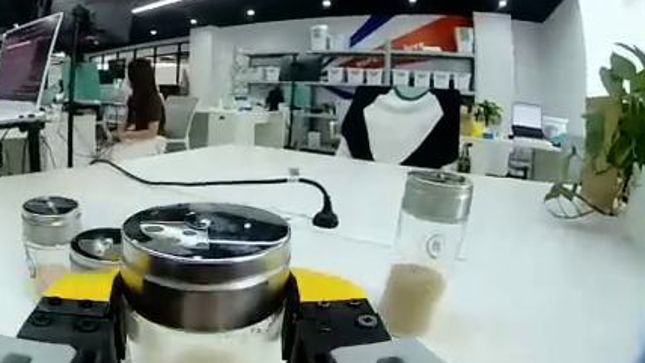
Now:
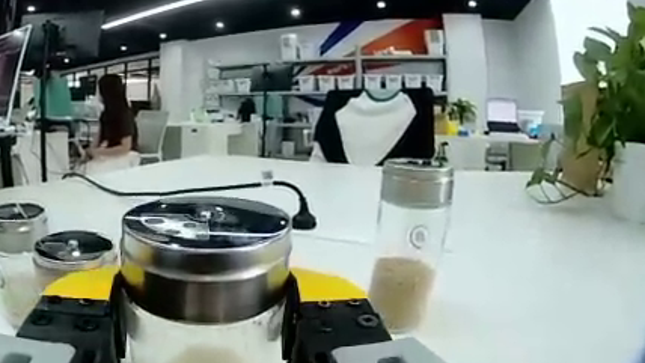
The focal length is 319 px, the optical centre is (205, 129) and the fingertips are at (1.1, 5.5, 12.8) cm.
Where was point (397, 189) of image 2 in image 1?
[417, 201]
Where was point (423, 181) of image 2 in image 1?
[443, 197]
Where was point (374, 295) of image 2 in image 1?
[386, 299]
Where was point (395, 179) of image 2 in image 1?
[417, 193]
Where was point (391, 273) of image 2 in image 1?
[405, 279]
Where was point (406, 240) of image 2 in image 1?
[422, 248]
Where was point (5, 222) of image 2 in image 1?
[39, 216]
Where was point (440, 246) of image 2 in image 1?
[455, 256]
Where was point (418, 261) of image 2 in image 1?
[432, 269]
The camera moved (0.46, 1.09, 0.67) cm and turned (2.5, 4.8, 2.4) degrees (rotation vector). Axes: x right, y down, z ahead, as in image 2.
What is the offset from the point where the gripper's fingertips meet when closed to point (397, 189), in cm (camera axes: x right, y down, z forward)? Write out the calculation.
In image 1: (417, 201)
Lens distortion: too large to triangulate
Depth by eye ≈ 17.2 cm
Right of the camera ≈ 12.1 cm
Down from the camera ≈ 3.8 cm
Offset = (right, down, depth) - fingertips = (12.1, 3.8, 17.2) - (1.1, 5.5, 12.8) = (11.0, -1.7, 4.4) cm
Would closing now pinch that exact spot? no
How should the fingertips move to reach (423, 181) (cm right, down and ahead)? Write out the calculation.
In image 1: (443, 197)
Lens distortion: too large to triangulate
Depth by eye ≈ 15.9 cm
Right of the camera ≈ 13.2 cm
Down from the camera ≈ 3.2 cm
Offset = (right, down, depth) - fingertips = (13.2, 3.2, 15.9) - (1.1, 5.5, 12.8) = (12.1, -2.3, 3.1) cm
Would closing now pinch that exact spot? no
